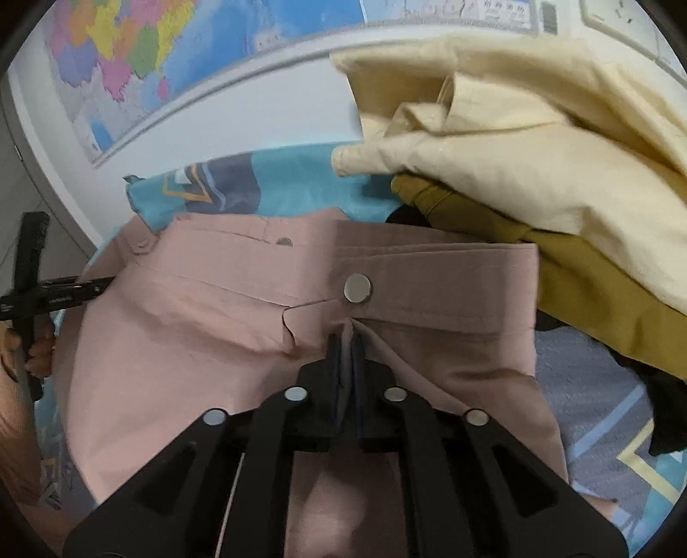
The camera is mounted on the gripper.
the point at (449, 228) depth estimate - 133 mm
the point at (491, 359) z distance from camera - 97 mm
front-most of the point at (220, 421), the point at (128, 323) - The point at (220, 421)
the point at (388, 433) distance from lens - 66 mm
